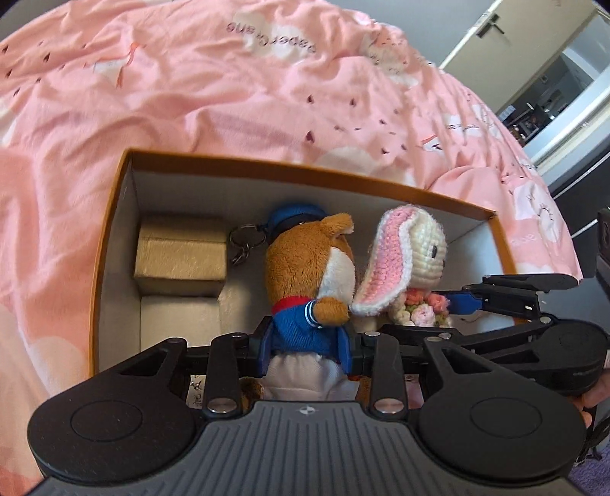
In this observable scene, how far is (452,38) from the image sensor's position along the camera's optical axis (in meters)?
1.372

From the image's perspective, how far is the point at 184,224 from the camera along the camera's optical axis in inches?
6.74

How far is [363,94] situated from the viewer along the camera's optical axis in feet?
1.432

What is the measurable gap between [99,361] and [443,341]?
13.1 cm

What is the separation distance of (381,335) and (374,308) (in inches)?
1.84

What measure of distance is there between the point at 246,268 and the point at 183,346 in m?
0.144

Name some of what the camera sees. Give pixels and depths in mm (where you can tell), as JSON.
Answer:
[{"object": "doorway", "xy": [553, 76]}, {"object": "bunny", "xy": [422, 244], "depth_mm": 169}, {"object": "pink duvet", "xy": [228, 76], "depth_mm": 311}, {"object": "open orange-rimmed white box", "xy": [267, 169], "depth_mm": 151}, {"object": "small gold box", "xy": [178, 252], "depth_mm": 163}, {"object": "brown plush dog", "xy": [305, 263], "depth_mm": 146}]

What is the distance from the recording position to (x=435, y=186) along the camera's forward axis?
0.379 m

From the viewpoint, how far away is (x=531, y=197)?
0.460 meters

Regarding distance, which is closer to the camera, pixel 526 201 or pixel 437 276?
pixel 437 276

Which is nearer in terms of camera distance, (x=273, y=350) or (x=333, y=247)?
(x=273, y=350)

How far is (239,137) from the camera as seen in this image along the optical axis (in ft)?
0.830

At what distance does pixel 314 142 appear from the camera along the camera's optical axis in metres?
0.269

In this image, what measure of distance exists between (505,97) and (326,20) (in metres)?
2.260

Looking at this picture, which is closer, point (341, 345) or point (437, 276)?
point (341, 345)

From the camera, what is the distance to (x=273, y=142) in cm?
25.9

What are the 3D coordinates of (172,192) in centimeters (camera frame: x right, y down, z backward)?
(-7.8, -3.7, -15.2)

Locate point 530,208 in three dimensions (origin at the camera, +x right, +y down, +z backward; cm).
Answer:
(44.4, -9.0, -42.6)
